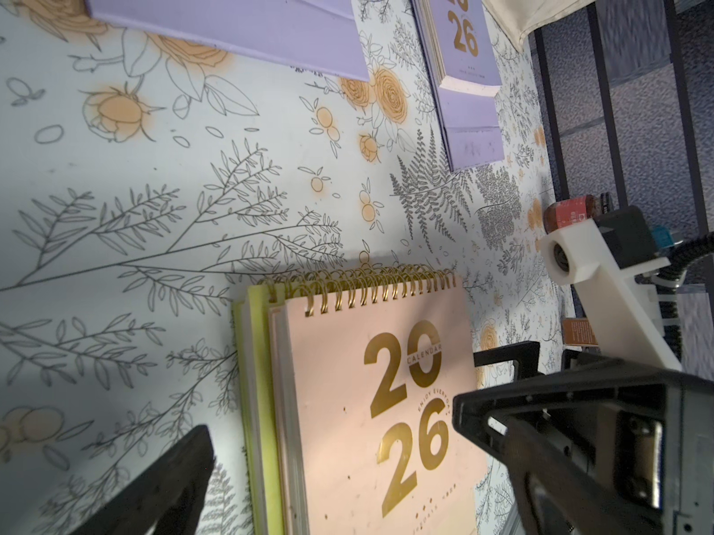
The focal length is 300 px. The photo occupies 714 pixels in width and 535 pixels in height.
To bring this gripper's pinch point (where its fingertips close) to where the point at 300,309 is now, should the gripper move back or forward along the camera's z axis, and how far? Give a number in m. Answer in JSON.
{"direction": "forward", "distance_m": 0.029}

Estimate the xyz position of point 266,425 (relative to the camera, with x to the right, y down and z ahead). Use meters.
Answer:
(-0.037, 0.061, 0.124)

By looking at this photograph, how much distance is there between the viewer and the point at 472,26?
339mm

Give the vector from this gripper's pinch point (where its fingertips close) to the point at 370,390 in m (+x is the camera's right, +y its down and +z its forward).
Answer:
(0.006, 0.006, 0.051)

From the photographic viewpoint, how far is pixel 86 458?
0.318 ft

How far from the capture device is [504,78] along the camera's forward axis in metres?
0.444

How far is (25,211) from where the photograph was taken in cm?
9.3

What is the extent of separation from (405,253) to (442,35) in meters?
0.205

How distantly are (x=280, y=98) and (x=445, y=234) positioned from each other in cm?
17.5

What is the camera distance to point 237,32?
145 mm

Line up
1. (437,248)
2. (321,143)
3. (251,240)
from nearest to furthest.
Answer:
(251,240) → (321,143) → (437,248)

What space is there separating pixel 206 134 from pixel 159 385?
0.099 metres

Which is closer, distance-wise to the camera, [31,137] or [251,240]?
[31,137]

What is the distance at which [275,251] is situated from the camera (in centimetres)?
15.2

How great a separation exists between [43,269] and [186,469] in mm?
74

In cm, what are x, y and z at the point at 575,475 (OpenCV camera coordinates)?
(5.0, 4.5, 6.9)

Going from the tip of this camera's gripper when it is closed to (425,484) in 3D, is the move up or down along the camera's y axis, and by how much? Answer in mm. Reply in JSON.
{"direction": "down", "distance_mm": 64}

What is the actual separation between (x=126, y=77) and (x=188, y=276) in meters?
0.075

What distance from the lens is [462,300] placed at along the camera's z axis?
21.8 cm

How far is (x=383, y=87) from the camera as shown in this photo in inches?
9.12

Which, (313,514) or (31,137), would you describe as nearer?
(31,137)

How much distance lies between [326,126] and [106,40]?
0.105 meters

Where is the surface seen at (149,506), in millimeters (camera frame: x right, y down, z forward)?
(-48, 52, 70)

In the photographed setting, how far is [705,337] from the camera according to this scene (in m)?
0.520

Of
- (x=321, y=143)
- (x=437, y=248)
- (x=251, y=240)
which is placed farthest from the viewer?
(x=437, y=248)

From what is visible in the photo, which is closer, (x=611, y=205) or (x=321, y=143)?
(x=321, y=143)

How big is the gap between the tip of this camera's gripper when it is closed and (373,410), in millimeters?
54
